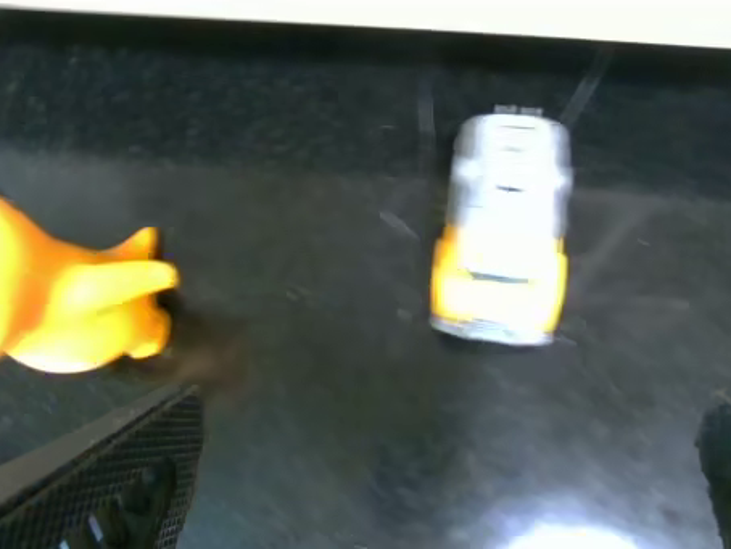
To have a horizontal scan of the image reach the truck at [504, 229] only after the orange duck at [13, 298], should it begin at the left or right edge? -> Left
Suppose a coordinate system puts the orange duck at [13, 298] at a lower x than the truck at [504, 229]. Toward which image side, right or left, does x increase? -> Right
